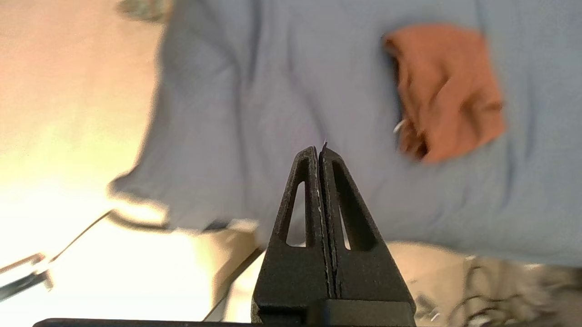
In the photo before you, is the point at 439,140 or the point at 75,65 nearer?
the point at 439,140

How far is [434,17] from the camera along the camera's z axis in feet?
2.083

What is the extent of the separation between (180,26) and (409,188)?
480 millimetres

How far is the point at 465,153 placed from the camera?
23.45 inches

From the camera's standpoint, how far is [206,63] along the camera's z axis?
45.1cm

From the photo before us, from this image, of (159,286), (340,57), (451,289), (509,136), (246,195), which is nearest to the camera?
(246,195)

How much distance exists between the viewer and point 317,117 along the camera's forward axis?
1.633 feet

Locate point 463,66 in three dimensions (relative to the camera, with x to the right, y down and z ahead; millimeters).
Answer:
(324, -193, 558)

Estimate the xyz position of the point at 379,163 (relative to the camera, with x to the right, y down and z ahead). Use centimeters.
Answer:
(15.8, -0.9, 53.3)

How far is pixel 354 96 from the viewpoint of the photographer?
53.3 centimetres

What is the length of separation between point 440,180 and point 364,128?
0.186 m

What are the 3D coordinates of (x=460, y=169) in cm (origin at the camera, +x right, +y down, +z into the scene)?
(33.4, 0.2, 58.8)

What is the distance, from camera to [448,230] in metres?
0.573

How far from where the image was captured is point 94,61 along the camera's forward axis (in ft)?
2.980

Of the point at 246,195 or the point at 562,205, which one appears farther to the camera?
the point at 562,205

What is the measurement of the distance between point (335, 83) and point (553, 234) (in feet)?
1.896

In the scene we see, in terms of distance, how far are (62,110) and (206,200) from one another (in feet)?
2.359

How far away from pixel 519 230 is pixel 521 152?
0.548 ft

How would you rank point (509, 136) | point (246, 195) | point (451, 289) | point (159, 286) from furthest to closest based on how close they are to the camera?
point (451, 289), point (159, 286), point (509, 136), point (246, 195)

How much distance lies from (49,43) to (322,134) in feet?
2.995

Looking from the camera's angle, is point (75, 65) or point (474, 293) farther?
point (474, 293)

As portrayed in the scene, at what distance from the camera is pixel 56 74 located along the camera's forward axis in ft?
2.878

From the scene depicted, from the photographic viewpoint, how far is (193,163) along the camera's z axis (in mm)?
435
